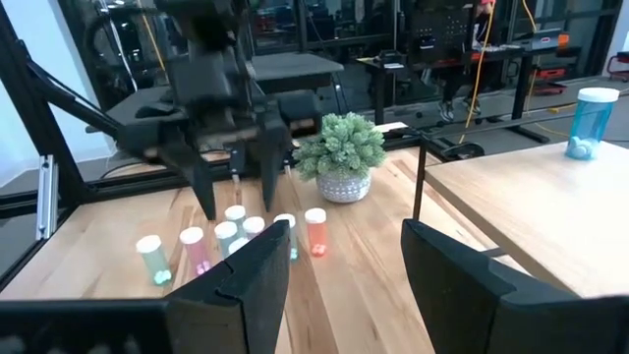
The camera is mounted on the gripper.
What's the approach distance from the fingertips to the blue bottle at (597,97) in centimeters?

Roughly 18.8 cm.

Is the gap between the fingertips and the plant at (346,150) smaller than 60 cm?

Yes.

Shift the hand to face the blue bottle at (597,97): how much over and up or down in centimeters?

23.1 cm to the right; 2.3 cm up.

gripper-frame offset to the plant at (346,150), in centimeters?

2.6 cm to the right; 7.6 cm down; 36.4 cm forward.

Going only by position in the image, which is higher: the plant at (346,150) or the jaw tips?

The plant at (346,150).

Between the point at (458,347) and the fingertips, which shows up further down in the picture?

The point at (458,347).

